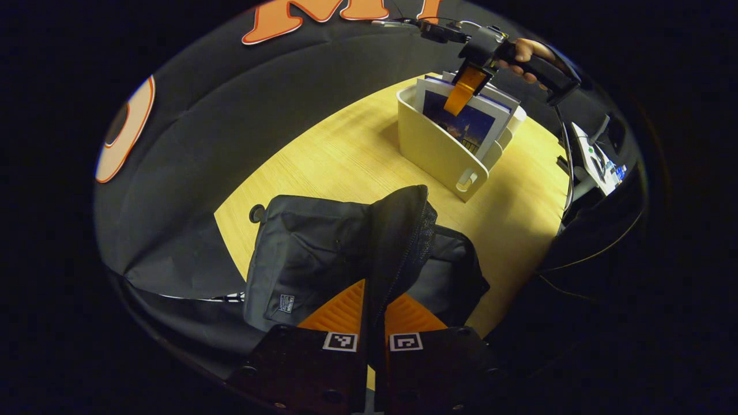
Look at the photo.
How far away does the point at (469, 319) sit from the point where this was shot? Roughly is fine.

It's roughly 30 cm from the lens.

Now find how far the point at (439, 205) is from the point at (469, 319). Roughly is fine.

It comes to 31 cm.

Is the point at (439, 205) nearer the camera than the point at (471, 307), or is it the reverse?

The nearer one is the point at (471, 307).

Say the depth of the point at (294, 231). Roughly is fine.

Looks like 32 cm.

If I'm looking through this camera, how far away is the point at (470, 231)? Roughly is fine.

Looks like 37 cm.

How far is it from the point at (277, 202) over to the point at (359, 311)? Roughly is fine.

~31 cm

